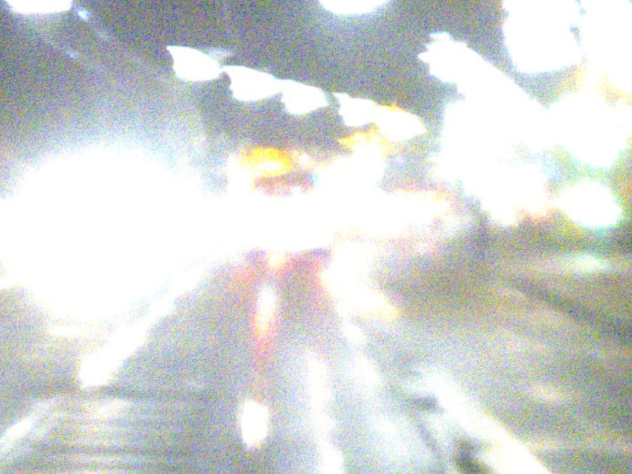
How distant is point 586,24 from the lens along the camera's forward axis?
67.5 m

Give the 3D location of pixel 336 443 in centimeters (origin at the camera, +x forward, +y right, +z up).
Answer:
(1643, 13, -132)

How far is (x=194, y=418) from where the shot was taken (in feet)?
59.1

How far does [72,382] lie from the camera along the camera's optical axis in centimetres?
2043

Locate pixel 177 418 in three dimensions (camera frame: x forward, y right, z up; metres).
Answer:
(17.86, -0.97, -1.26)

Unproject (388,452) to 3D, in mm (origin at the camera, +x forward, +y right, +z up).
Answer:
(15956, 450, -1336)

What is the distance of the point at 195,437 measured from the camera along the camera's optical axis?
16701 mm

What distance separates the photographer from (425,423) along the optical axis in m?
17.7

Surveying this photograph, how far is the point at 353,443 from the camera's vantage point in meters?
16.2

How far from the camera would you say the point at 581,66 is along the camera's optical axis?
222 feet

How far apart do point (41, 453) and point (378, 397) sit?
213 inches

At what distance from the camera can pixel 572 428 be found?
18130 millimetres

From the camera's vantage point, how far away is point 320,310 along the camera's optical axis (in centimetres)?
5338

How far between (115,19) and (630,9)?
1336 inches
